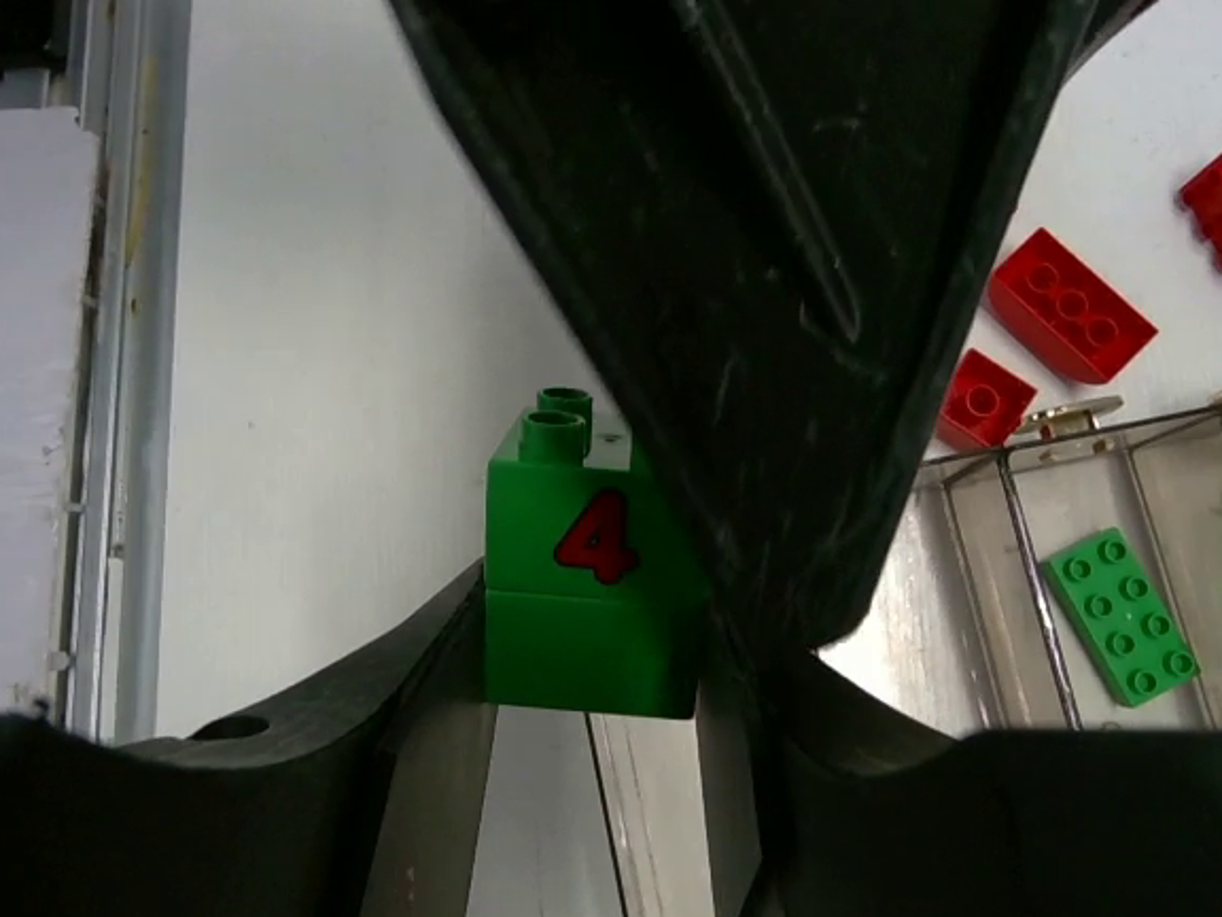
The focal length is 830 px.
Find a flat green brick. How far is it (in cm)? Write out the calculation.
Location: (1121, 614)
Opposite edges: (1076, 543), (1162, 692)
Apparent size = sqrt((1162 - 1076)**2 + (692 - 543)**2) = 172 px
Real size ~ 6.4 cm
Distance = focal length * real size / apparent size = 830 * 6.4 / 172 = 30.9 cm
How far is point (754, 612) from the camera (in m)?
0.090
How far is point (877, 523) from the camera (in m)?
0.086
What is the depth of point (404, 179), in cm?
37.8
